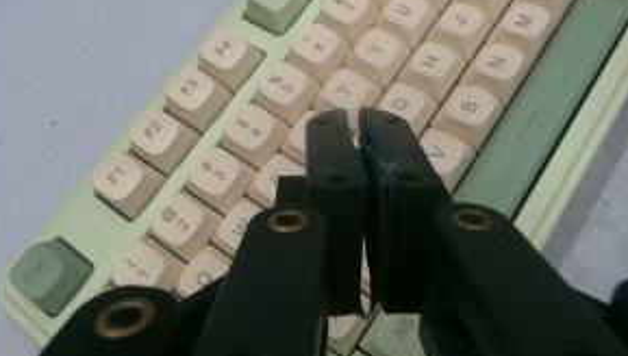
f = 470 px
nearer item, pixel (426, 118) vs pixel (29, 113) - pixel (426, 118)
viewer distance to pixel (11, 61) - 248 millimeters
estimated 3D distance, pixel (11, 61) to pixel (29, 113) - 40 millimeters
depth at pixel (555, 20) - 157 millimeters
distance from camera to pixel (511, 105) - 151 millimeters
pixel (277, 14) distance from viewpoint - 171 millimeters
